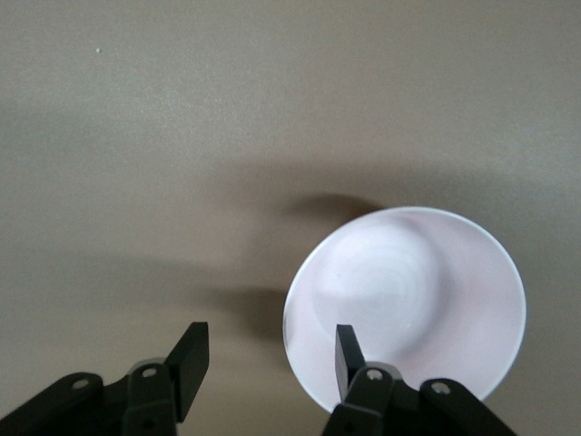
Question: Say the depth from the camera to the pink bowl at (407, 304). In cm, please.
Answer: Close to 21.0 cm.

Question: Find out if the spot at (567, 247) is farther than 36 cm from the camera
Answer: no

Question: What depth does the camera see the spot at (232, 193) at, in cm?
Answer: 20.1 cm, roughly.

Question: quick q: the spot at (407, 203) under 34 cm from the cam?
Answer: yes

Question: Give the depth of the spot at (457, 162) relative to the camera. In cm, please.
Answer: Roughly 20.1 cm.

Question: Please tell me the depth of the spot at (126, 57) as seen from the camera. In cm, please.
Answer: Around 18.7 cm.

